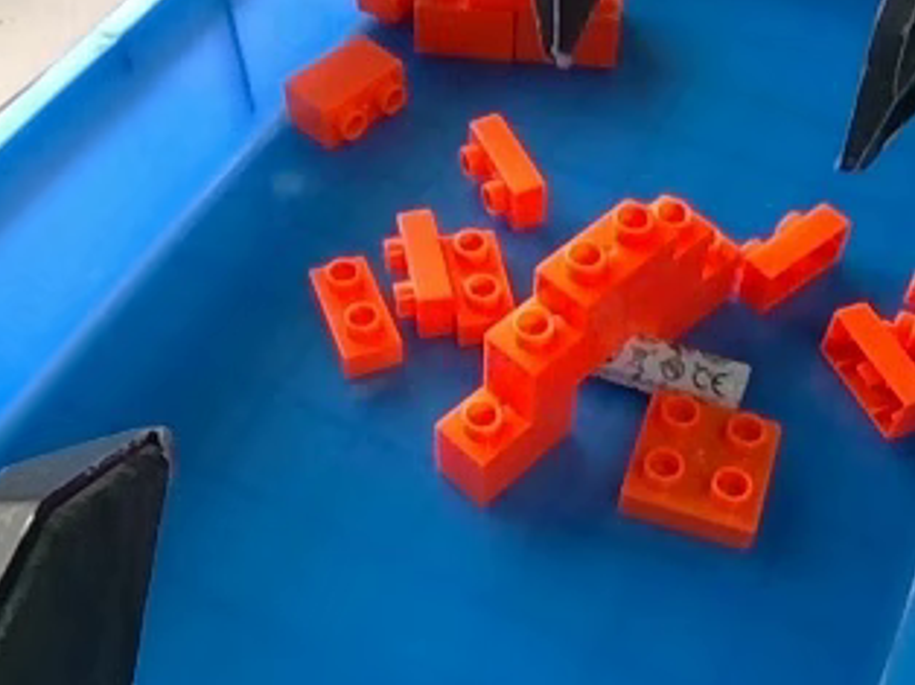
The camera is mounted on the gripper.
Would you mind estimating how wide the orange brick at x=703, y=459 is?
about 30 millimeters
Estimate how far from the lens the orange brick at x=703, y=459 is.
about 256 millimeters
